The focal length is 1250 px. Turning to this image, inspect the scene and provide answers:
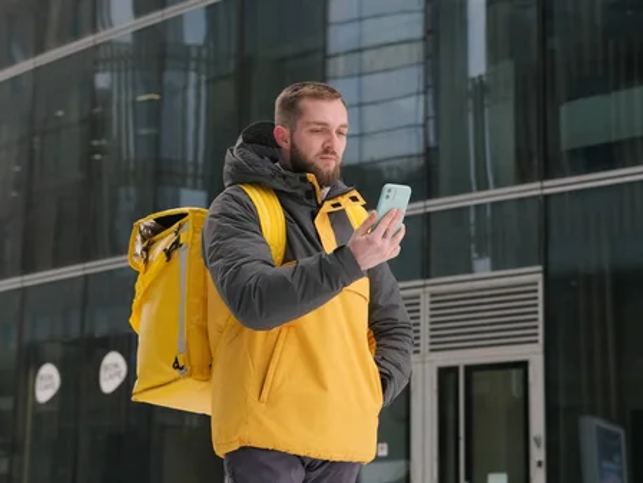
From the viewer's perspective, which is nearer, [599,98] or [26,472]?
[599,98]

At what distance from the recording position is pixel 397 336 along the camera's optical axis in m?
3.05

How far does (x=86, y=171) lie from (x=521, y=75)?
6.74 metres

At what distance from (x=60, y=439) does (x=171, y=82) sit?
15.2 feet

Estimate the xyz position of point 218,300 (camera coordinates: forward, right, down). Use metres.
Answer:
(2.80, -0.23, 0.13)

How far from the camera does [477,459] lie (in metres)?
10.9

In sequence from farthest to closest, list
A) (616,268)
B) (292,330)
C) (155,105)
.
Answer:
(155,105) → (616,268) → (292,330)

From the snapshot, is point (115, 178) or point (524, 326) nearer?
point (524, 326)

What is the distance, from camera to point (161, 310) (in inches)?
116

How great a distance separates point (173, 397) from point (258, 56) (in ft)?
37.2

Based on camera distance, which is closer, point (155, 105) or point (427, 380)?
point (427, 380)

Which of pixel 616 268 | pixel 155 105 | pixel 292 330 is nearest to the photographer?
pixel 292 330

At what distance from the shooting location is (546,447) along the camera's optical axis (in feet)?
34.2

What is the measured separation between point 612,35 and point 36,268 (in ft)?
28.7

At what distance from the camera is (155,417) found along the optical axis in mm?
14225

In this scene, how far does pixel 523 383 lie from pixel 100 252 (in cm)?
671

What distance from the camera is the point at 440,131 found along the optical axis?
11.8 m

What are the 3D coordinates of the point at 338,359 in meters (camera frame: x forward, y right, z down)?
(2.71, 0.04, 0.26)

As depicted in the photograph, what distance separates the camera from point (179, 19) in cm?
1510

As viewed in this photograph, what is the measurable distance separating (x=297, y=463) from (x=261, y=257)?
448 mm

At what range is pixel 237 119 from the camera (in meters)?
14.1

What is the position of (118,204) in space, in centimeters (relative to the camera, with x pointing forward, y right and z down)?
(1539, -251, -46)

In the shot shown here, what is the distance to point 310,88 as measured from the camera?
2958mm
